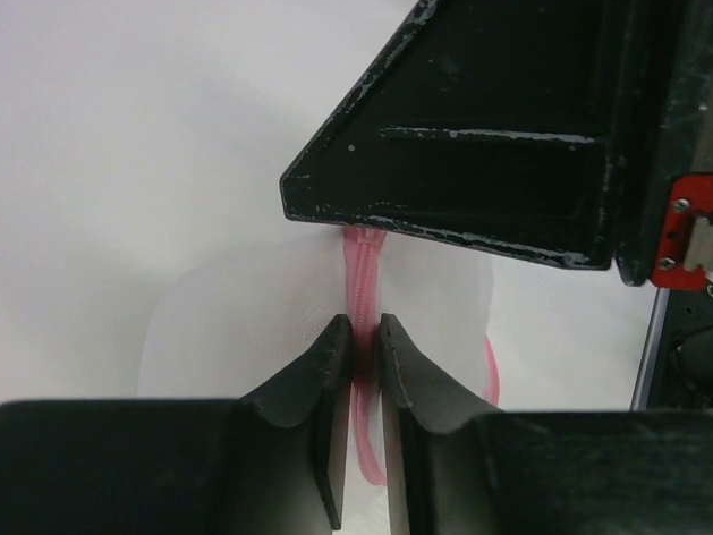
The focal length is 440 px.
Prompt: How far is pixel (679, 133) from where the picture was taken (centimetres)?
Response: ~6.4cm.

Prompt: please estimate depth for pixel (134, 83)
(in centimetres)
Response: ~36.9cm.

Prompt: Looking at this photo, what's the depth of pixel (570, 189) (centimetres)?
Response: ~8.8cm.

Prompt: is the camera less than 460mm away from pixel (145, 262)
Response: Yes.

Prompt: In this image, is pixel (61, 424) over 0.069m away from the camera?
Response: No.

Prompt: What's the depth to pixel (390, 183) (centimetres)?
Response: ~10.6cm.

